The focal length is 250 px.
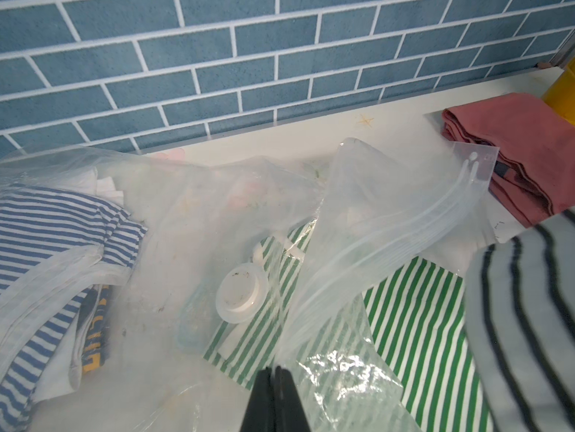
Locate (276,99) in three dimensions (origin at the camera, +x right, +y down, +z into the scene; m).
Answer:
(-0.020, -0.184, 0.424)

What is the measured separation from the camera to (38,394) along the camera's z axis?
196mm

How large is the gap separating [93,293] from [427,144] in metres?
0.489

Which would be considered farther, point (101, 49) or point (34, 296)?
point (101, 49)

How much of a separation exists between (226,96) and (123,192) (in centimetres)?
20.4

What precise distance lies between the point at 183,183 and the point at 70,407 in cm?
25.5

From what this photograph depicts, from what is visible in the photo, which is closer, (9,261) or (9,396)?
(9,396)

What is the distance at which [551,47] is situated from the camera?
544 mm

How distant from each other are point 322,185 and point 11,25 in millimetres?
385

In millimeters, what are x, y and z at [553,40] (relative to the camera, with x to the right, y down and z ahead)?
(523, -325, 532)

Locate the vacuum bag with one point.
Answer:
(366, 232)

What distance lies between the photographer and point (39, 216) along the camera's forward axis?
10.88 inches

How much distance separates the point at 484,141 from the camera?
0.373 m

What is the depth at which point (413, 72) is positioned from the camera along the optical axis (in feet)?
1.569

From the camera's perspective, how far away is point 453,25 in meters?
0.435

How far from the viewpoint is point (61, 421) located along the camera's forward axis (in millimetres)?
207

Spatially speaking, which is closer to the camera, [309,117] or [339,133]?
[339,133]

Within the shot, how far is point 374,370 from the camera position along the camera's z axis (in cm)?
22.4
